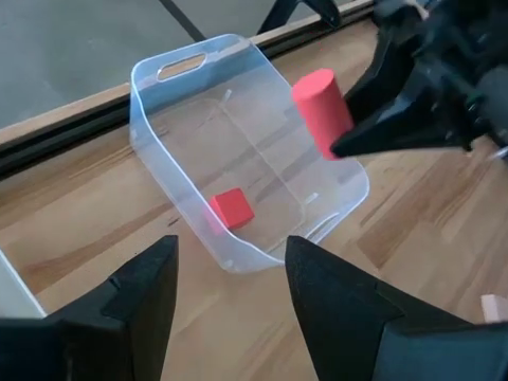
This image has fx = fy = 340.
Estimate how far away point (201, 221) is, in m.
0.293
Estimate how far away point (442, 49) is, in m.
0.207
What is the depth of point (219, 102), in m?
0.391
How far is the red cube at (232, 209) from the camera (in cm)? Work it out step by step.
Real size ≈ 3.3 cm
Endpoints: (224, 193), (241, 227)
Apparent size = √((241 − 224)² + (227 − 193)²) = 38 px
Distance = focal length × real size ÷ apparent size = 340 × 3.3 ÷ 38 = 29.5 cm
